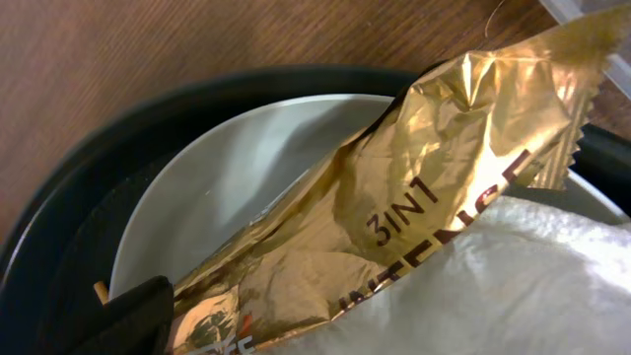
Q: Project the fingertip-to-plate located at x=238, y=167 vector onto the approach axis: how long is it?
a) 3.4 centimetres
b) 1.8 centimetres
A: a) 3.4 centimetres
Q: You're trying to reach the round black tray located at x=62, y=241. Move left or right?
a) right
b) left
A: b) left
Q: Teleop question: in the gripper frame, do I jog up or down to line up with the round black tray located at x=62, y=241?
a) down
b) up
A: a) down
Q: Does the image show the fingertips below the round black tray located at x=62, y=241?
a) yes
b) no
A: a) yes
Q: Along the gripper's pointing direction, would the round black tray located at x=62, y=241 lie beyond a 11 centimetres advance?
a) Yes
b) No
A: b) No
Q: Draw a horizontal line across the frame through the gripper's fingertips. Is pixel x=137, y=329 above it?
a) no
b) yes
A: a) no
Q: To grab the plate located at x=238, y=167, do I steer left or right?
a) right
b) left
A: b) left
